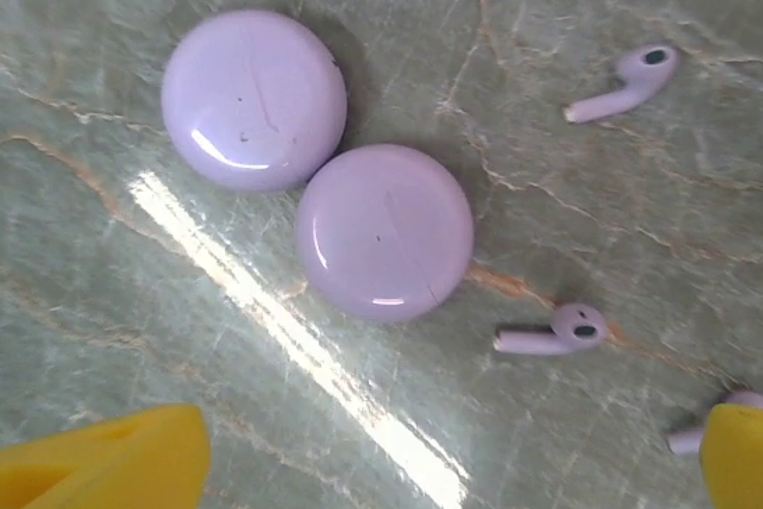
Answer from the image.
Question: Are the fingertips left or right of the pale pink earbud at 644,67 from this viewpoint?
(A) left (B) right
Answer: A

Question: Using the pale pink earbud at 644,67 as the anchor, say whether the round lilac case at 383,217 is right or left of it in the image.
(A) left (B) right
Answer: A

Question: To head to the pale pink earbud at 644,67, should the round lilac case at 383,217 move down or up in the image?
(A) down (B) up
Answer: B

